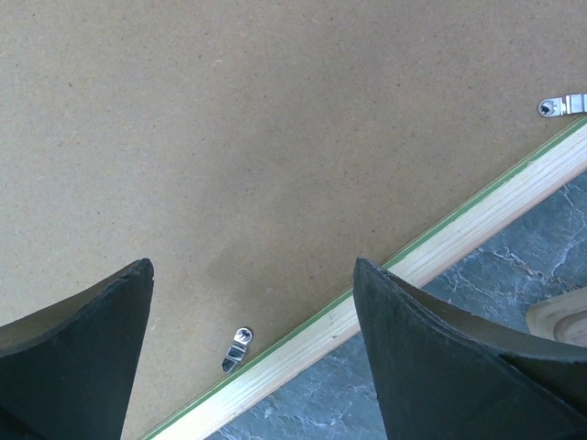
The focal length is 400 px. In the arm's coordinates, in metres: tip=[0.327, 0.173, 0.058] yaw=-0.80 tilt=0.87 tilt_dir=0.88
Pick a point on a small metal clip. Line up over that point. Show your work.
Small metal clip: pixel (571, 104)
Spot straight below the gripper: (262, 256)
Error right in the image ≈ 0.128 m
Error up in the image ≈ 0.065 m
Image right, in the arm's axes = (cos(yaw), sin(yaw)) = (cos(-0.80), sin(-0.80)) = (0.697, -0.717)
Image up, in the arm's axes = (-sin(yaw), cos(yaw)) = (0.717, 0.697)
Move = error right * image right + error up * image up = 0.128 * (0.697, -0.717) + 0.065 * (0.717, 0.697) = (0.136, -0.046) m
Goal = tip + move = (0.327, 0.173) + (0.136, -0.046) = (0.463, 0.127) m
Distance to move = sqrt(0.136^2 + (-0.046)^2) = 0.144 m
Lined up already (within 0.02 m)? 0.144 >= 0.02, so no
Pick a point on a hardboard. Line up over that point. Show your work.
Hardboard: pixel (204, 135)
Spot straight below the gripper: (262, 256)
Error right in the image ≈ -0.028 m
Error up in the image ≈ 0.058 m
Image right, in the arm's axes = (cos(yaw), sin(yaw)) = (cos(-0.80), sin(-0.80)) = (0.697, -0.717)
Image up, in the arm's axes = (-sin(yaw), cos(yaw)) = (0.717, 0.697)
Move = error right * image right + error up * image up = -0.028 * (0.697, -0.717) + 0.058 * (0.717, 0.697) = (0.022, 0.061) m
Goal = tip + move = (0.327, 0.173) + (0.022, 0.061) = (0.349, 0.234) m
Distance to move = sqrt(0.022^2 + 0.061^2) = 0.065 m
Lined up already (within 0.02 m)? 0.065 >= 0.02, so no
